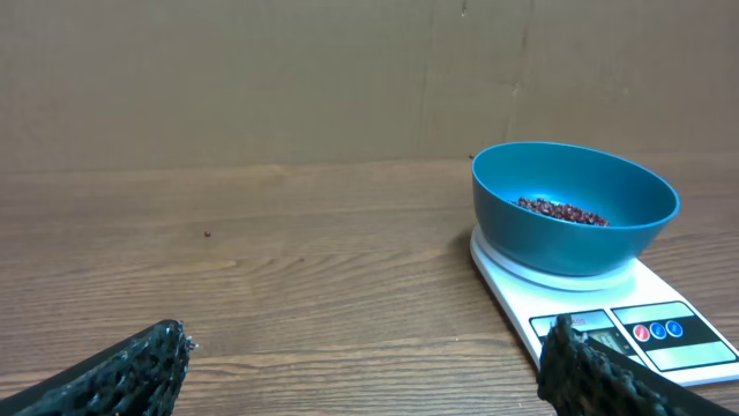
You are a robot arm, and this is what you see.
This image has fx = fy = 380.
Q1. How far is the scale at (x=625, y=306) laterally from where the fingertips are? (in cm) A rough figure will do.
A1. 21 cm to the right.

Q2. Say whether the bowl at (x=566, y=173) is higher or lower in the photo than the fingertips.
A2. Higher.

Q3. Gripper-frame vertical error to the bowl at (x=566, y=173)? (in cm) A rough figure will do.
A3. 7 cm down.

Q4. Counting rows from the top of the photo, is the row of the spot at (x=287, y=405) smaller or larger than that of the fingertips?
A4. Larger.

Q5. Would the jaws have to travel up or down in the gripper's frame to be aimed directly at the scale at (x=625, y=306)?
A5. Down.

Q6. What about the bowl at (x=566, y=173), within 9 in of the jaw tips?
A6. No.

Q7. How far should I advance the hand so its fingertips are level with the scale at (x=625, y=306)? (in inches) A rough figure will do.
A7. About 7 in.

